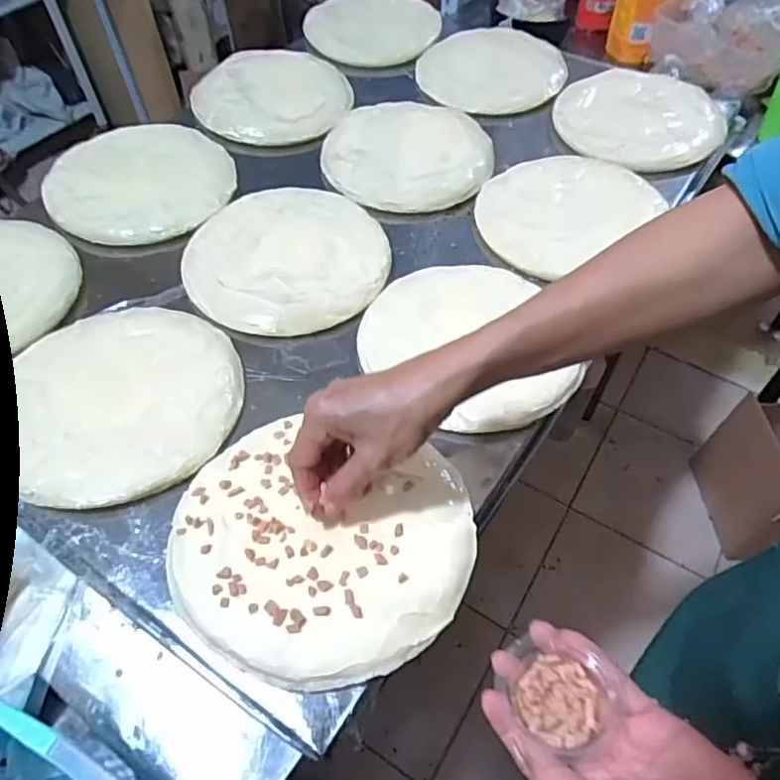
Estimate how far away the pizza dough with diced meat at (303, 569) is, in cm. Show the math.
Opposite edges: (166, 552), (476, 552)
Physical size ≈ 21.7 cm
Size in pixels = 476 - 166 = 310 px
Focal length ≈ 600 px
Distance from the camera = focal length * physical size / size in pixels = 600 * 21.7 / 310 = 42.0 cm
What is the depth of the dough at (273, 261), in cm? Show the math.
Opposite edges: (181, 261), (391, 261)
Physical size ≈ 21.6 cm
Size in pixels = 391 - 181 = 210 px
Distance from the camera = focal length * physical size / size in pixels = 600 * 21.6 / 210 = 61.7 cm
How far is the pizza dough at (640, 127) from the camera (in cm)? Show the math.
Opposite edges: (552, 107), (727, 134)
Physical size ≈ 21.9 cm
Size in pixels = sqrt((727 - 552)^2 + (134 - 107)^2) = 177 px
Distance from the camera = focal length * physical size / size in pixels = 600 * 21.9 / 177 = 74.2 cm
